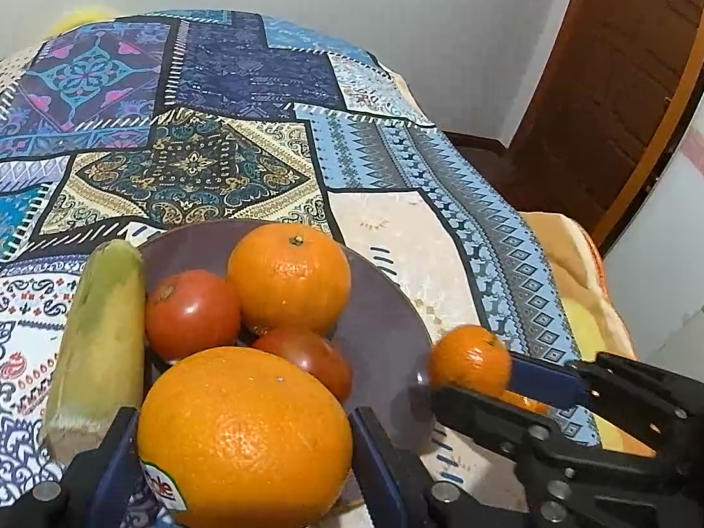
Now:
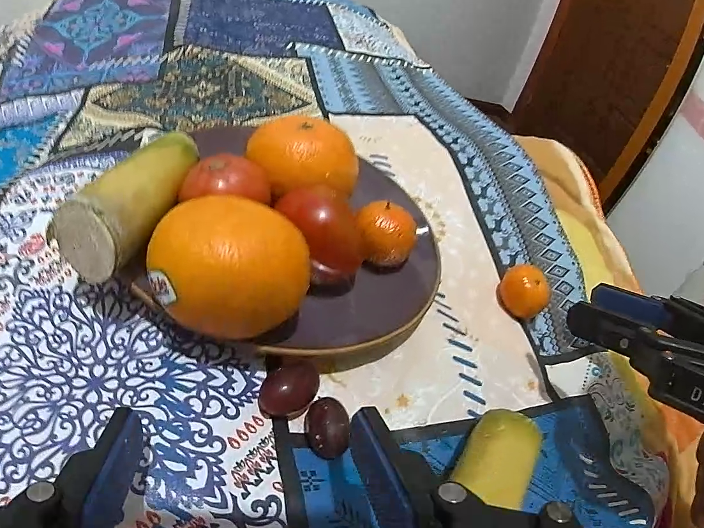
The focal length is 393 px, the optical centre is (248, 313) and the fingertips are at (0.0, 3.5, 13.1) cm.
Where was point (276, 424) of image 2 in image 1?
out of view
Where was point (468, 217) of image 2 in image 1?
[471, 319]
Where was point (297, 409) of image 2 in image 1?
out of view
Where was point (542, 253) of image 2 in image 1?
[545, 354]
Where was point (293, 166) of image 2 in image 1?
[280, 293]
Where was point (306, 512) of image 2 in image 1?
out of view
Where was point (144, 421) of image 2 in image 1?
out of view
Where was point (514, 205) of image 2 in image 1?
[520, 302]
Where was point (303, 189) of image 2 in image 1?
[290, 324]
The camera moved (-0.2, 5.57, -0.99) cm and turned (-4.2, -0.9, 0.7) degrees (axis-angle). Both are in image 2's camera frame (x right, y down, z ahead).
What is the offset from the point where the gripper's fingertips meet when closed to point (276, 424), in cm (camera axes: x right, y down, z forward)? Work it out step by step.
In image 1: out of view, so can't triangulate
Estimated depth ~ 15.1 cm
Right of the camera = (x - centre x) * depth / focal length = (276 - 248) * 15.1 / 393 = 1.1 cm
Down from the camera = (y - centre y) * depth / focal length = (424 - 313) * 15.1 / 393 = 4.3 cm
Offset = (right, down, depth) - fingertips = (1.1, 4.3, 15.1) - (0.0, 3.5, 13.1) = (1.1, 0.8, 2.0) cm
Between the fingers? no
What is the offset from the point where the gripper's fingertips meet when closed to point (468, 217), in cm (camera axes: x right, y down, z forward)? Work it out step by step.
In image 1: (471, 319)
Lens distortion: too large to triangulate
Estimated depth ~ 25.3 cm
Right of the camera ~ 16.4 cm
Down from the camera ~ -7.1 cm
Offset = (right, down, depth) - fingertips = (16.4, -7.1, 25.3) - (0.0, 3.5, 13.1) = (16.4, -10.6, 12.2) cm
Between the fingers? no
